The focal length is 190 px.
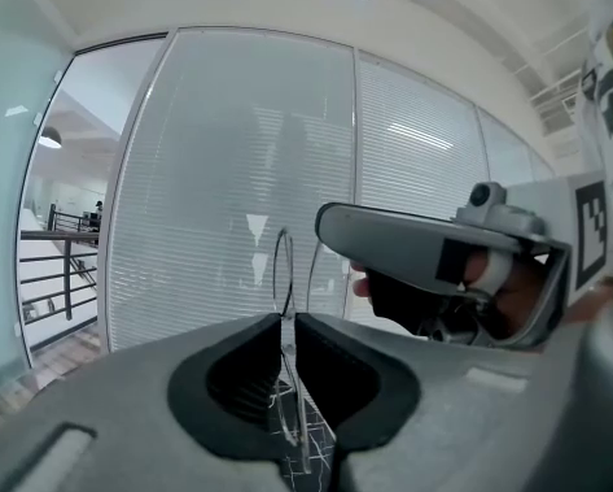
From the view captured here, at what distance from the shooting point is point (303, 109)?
2.432ft

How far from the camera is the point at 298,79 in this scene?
0.724m

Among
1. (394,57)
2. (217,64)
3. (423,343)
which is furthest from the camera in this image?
(394,57)

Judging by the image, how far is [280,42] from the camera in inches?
26.77

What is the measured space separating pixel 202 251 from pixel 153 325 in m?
0.401

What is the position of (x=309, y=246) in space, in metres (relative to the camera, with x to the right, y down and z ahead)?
(0.010, 0.000, 0.778)

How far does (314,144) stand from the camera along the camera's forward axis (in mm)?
761

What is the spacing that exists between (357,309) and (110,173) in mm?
1239

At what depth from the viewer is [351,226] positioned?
9.2 centimetres

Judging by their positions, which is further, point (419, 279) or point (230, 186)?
point (230, 186)

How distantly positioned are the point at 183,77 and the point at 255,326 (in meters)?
1.107

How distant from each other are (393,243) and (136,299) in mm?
965

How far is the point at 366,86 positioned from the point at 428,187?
2.022 feet

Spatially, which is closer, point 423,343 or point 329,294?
point 423,343

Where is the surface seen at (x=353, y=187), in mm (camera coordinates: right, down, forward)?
(203, -247, 807)

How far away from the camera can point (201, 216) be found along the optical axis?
687 millimetres

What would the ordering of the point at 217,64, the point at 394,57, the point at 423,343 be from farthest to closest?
the point at 394,57
the point at 217,64
the point at 423,343

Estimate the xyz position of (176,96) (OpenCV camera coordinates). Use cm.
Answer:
(-57.9, -66.0, 61.6)

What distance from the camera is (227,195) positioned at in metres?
0.702

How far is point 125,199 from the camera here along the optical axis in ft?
2.030

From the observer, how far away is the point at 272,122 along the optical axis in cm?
71.7

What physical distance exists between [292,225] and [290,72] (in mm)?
738

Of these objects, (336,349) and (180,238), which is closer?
(336,349)
